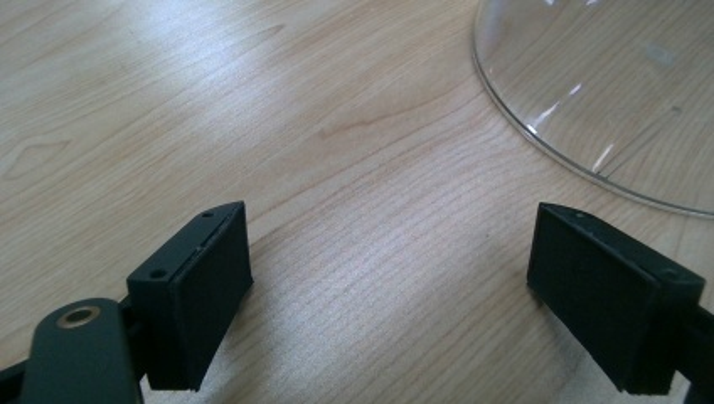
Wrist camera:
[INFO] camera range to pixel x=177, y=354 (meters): 0.062
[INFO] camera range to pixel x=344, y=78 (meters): 0.139
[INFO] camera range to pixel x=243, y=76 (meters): 0.139
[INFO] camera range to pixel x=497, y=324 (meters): 0.096
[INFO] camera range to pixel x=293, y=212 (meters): 0.111
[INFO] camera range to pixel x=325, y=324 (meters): 0.096
